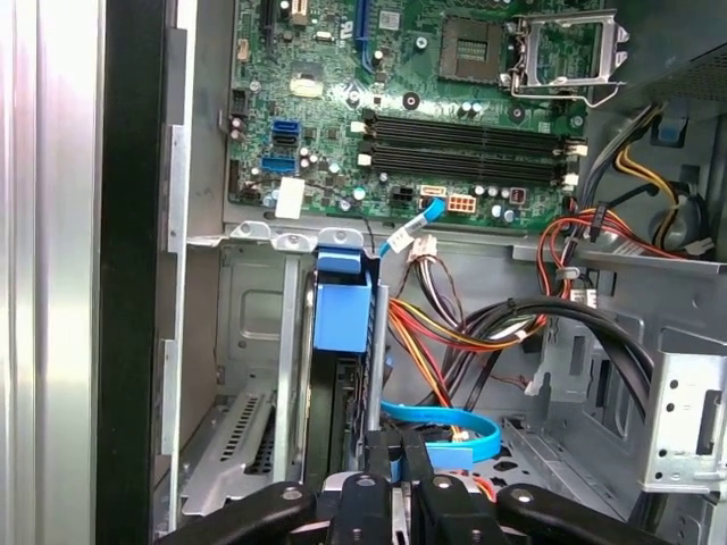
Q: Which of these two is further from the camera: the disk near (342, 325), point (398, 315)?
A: Point (398, 315)
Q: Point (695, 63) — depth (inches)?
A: 9.4 inches
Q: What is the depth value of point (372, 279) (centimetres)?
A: 18.7 centimetres
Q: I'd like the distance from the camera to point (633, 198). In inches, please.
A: 13.3 inches
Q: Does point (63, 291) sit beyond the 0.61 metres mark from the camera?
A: Nope
